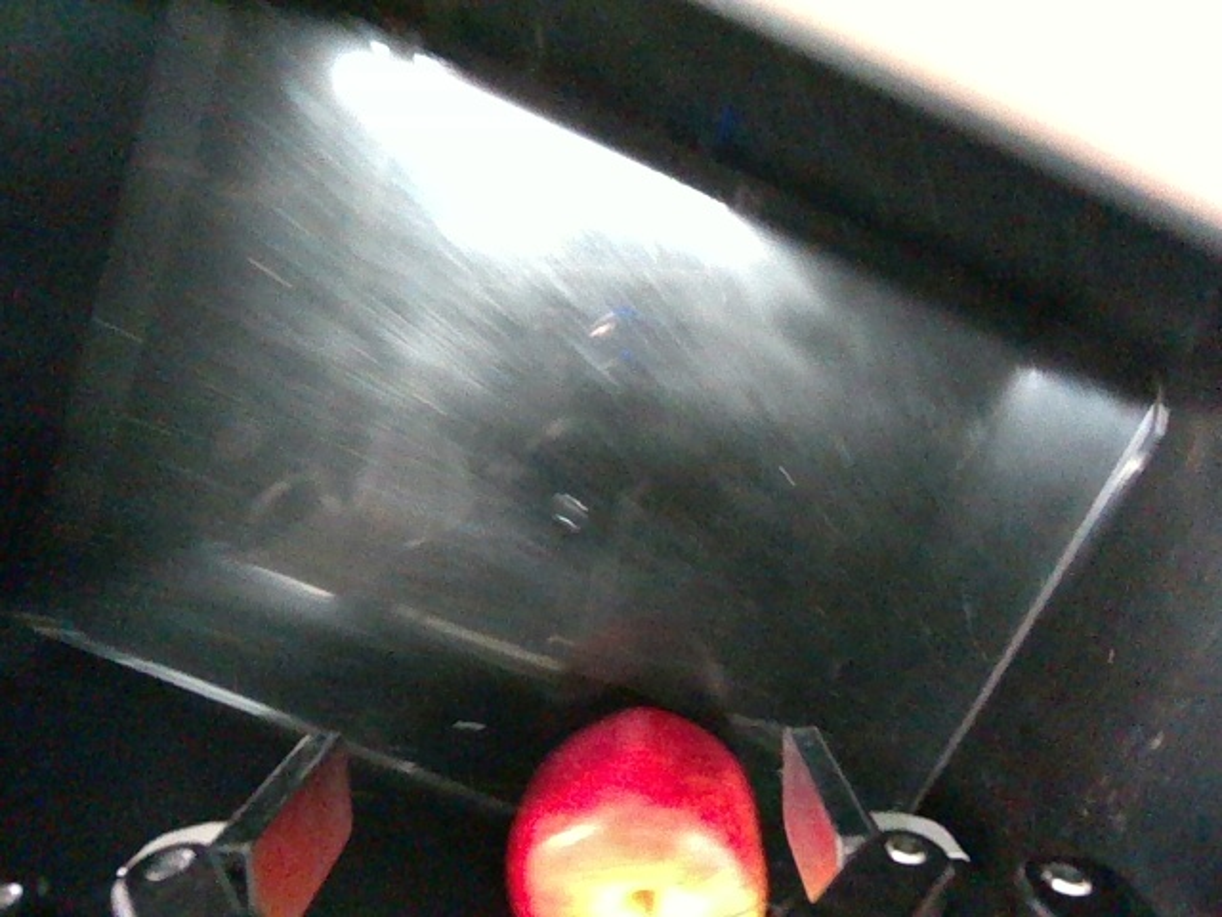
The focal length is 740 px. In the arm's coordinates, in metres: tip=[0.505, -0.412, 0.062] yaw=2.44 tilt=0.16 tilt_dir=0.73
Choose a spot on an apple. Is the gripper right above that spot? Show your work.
Apple: at (638, 818)
Spot straight below the gripper: (589, 602)
Gap right in the picture ≈ 0.014 m
Gap up in the picture ≈ -0.049 m
Picture right, in the arm's axes = (cos(yaw), sin(yaw)) = (cos(2.44), sin(2.44)) = (-0.764, 0.645)
Picture up, in the arm's axes = (-sin(yaw), cos(yaw)) = (-0.645, -0.764)
Move = gap right × picture right + gap up × picture up = 0.014 × (-0.764, 0.645) + (-0.049) × (-0.645, -0.764) = (0.021, 0.046) m
New position = tip + move = (0.505, -0.412) + (0.021, 0.046) = (0.526, -0.366) m
Distance to move = √(0.021² + 0.046²) = 0.051 m
Lined up (within 0.02 m)? 0.051 ≥ 0.02, so no
